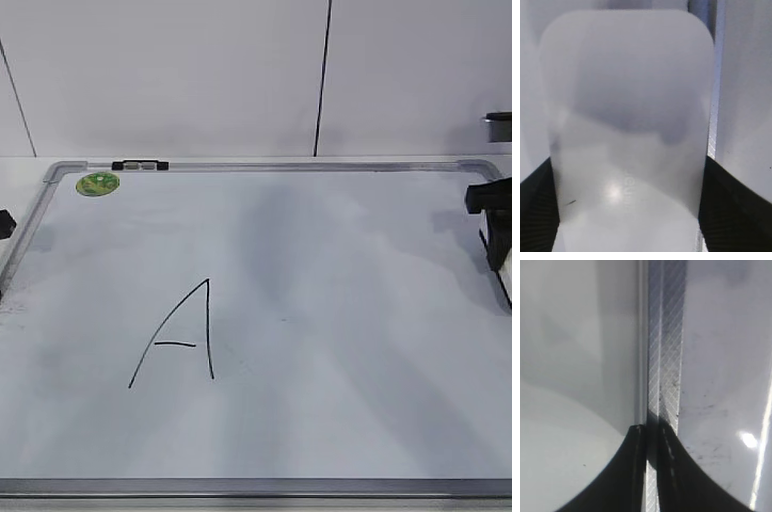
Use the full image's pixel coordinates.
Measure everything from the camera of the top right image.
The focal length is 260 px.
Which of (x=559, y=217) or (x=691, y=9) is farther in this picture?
(x=691, y=9)

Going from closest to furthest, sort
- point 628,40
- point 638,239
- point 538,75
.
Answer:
1. point 628,40
2. point 638,239
3. point 538,75

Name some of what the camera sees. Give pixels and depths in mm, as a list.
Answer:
- eraser (628, 121): 101 mm

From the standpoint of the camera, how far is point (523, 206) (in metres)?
0.077

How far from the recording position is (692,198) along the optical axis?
11.4cm

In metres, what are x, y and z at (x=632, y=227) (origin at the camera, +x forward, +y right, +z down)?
(0.120, -0.006, 0.047)

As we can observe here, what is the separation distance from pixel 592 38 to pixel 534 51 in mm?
67

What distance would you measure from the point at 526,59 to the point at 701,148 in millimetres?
109

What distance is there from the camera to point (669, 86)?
0.323 ft

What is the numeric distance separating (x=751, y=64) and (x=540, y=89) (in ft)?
0.426

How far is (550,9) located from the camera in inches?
5.21

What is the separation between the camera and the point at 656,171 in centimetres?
11.0

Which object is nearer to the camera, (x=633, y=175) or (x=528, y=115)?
(x=633, y=175)

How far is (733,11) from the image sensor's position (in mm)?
148

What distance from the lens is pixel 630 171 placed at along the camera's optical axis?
0.109 m

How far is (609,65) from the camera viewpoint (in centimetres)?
9.5

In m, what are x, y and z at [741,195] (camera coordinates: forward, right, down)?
(0.085, 0.030, 0.022)
